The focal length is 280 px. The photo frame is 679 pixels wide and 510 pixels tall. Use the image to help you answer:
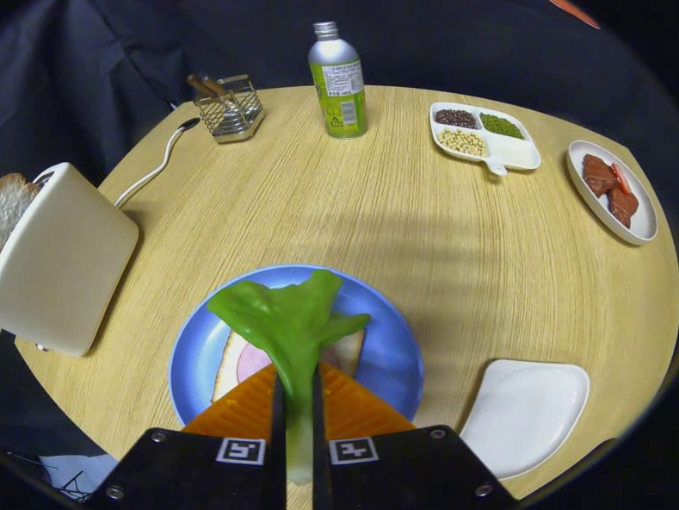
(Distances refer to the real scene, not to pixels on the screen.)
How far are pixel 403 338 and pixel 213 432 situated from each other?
151 mm

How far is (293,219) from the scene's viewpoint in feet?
1.006

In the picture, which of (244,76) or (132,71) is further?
(132,71)

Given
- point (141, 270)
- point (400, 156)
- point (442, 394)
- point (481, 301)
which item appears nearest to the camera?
point (442, 394)

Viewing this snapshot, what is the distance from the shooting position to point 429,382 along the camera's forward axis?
0.199 metres

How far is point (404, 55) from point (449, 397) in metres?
0.668

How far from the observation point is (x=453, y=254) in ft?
0.849

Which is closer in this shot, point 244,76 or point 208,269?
point 208,269

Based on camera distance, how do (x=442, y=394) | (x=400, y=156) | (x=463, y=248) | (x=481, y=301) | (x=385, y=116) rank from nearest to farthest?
(x=442, y=394) < (x=481, y=301) < (x=463, y=248) < (x=400, y=156) < (x=385, y=116)

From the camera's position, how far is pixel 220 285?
268mm

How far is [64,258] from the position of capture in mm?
188

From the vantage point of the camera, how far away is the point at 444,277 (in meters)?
0.248

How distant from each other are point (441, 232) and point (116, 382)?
15.77 inches

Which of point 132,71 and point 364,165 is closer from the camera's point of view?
point 364,165

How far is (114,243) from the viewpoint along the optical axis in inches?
10.22

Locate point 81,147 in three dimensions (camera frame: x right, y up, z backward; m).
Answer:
(-0.831, 0.414, -0.566)

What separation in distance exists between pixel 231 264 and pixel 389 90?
466mm

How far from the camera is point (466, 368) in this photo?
20.0 centimetres

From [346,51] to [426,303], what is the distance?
0.325 metres

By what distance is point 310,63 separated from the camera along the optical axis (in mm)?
268

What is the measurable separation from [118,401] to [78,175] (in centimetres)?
29.6

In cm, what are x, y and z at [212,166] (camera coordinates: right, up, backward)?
(-19.2, 15.9, -38.7)

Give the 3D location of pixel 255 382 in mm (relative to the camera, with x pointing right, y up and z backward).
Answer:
(-38, -70, -116)
